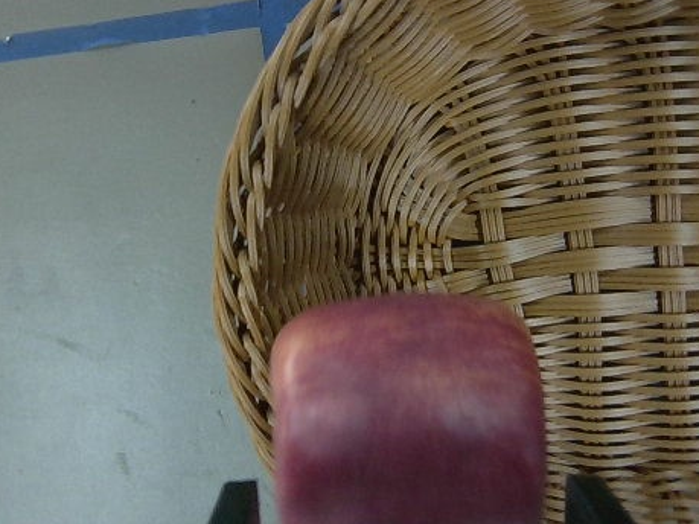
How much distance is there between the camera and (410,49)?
22.9 centimetres

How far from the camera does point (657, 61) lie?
0.793ft

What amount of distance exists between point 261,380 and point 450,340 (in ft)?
0.22

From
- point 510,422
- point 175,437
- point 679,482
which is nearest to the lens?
point 510,422

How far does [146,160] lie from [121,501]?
0.506 ft

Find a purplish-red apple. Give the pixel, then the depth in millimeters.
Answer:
[408,433], 175 millimeters

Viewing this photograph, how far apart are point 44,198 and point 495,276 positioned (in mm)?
187

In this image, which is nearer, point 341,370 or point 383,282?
point 341,370

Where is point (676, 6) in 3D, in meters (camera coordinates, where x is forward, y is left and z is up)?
(0.232, -0.109, 0.085)

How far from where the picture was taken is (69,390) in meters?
0.31

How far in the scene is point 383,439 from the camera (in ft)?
0.58

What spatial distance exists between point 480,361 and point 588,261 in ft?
0.32

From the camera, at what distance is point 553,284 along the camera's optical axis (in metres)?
0.26

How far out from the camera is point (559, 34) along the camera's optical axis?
0.24 metres

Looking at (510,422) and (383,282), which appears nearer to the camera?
(510,422)

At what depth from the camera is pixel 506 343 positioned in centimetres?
18.8

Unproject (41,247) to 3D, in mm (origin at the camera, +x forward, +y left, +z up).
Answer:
(300, 130, 6)

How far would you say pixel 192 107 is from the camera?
11.02 inches
